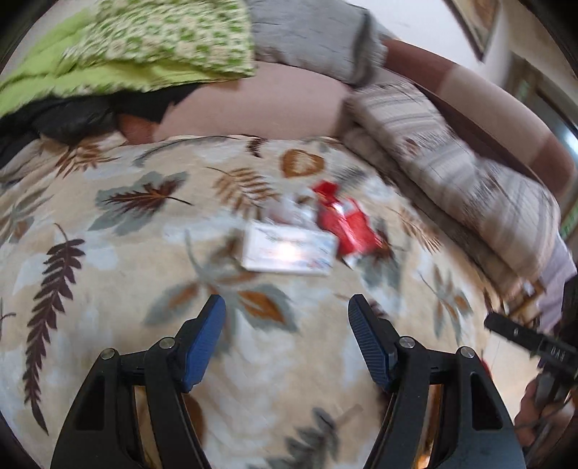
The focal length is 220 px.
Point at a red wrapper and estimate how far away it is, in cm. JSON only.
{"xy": [342, 217], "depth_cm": 31.9}
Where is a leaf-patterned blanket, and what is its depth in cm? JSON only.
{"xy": [117, 240], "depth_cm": 21.0}
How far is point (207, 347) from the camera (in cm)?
8.6
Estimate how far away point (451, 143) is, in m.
0.515
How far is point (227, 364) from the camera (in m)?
0.172
